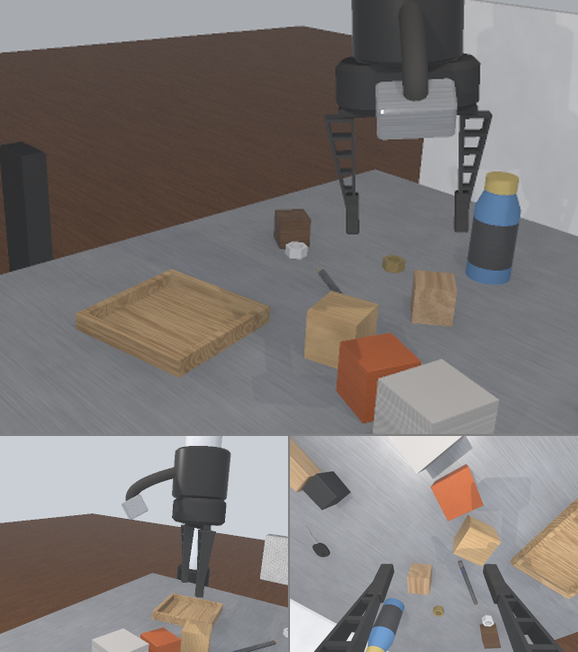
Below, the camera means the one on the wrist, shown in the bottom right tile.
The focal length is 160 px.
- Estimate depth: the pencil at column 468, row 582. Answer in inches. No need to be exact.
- 10in
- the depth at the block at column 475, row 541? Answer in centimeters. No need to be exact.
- 19cm
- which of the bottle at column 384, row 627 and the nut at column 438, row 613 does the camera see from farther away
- The nut
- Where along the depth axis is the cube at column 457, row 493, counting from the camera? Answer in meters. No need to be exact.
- 0.16m
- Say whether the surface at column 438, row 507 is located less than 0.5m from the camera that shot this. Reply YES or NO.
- YES
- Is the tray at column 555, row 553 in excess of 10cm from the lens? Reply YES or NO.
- YES
